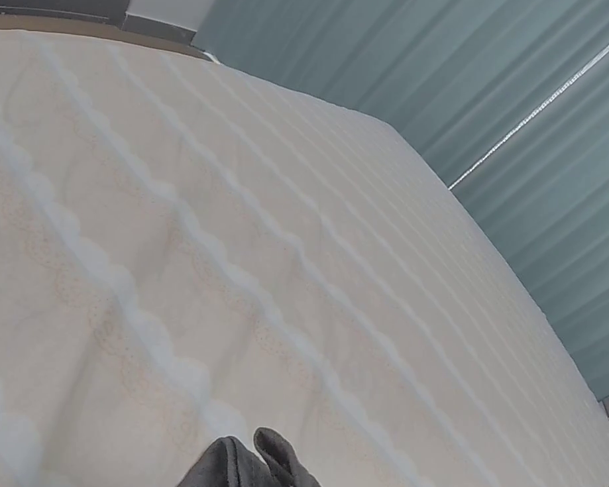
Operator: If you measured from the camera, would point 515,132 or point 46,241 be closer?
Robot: point 46,241
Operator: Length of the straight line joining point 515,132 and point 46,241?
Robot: 1537mm
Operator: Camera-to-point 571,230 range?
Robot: 1220mm
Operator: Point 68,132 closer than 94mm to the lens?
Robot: no
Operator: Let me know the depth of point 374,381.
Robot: 233mm
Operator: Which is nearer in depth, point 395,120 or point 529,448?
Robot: point 529,448
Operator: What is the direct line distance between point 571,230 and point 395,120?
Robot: 863mm
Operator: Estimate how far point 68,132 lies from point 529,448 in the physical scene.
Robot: 578mm
